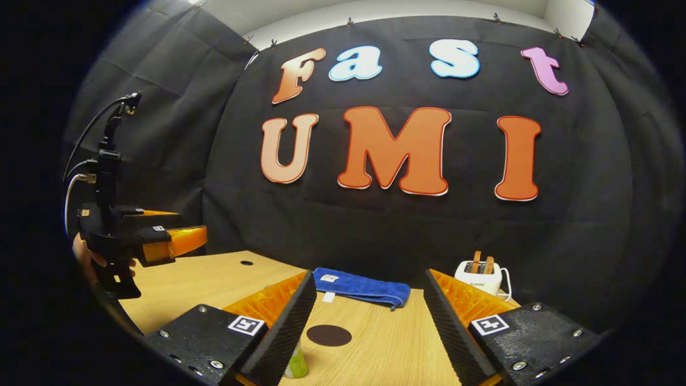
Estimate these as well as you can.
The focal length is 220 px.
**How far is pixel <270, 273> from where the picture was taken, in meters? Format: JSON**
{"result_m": 0.627}

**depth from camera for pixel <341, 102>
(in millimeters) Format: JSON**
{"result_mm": 640}

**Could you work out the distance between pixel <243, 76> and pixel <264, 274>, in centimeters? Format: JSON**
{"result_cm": 107.9}

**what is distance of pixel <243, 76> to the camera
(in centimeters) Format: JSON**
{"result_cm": 88.5}

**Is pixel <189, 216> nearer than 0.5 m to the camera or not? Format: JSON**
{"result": false}

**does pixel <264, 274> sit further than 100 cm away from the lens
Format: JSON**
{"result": false}

